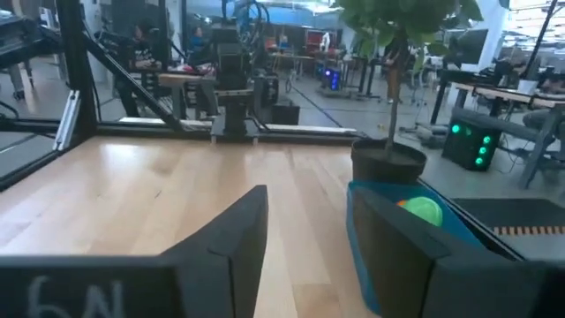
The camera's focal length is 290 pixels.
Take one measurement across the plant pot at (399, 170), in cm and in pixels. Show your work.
Physical size ≈ 12.4 cm
Edge pixels: (351, 158), (425, 163)
Apparent size = √((425 − 351)² + (163 − 158)²) = 74 px
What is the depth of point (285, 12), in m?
4.92
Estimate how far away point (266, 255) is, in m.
0.36
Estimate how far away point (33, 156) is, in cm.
57.2
